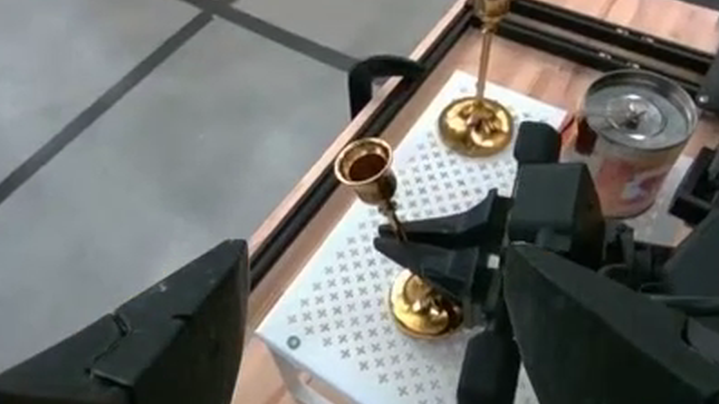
What is the lateral distance, with direction, from the gripper tips to the tin at (631, 127) (m)? Right by 0.203 m
Sideways distance, fingertips to the gold candle stick holder at (477, 124) (m)? Right by 0.122 m
